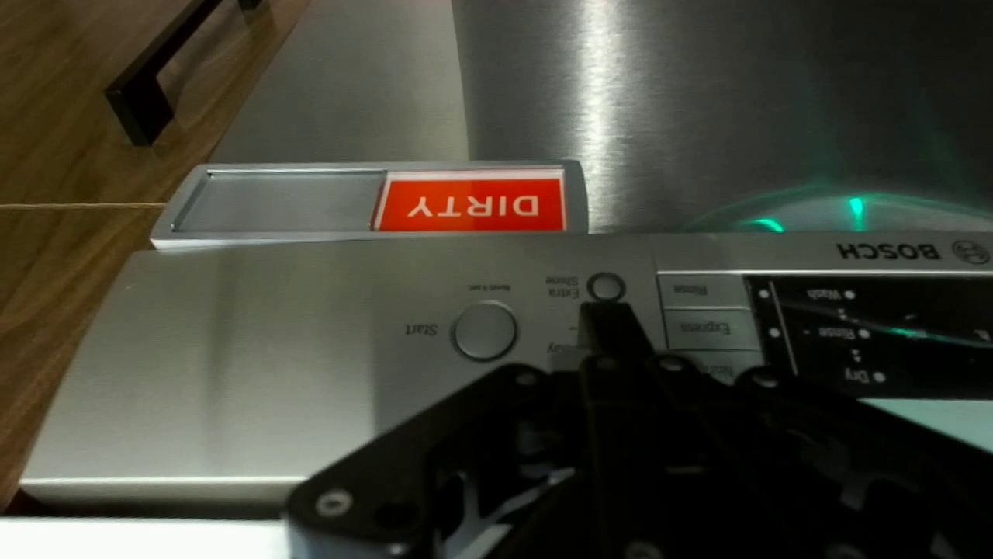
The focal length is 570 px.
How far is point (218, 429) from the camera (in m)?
0.177
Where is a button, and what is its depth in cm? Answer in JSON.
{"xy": [484, 332], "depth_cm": 19.0}
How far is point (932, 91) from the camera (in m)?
0.308
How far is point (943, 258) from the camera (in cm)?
20.0
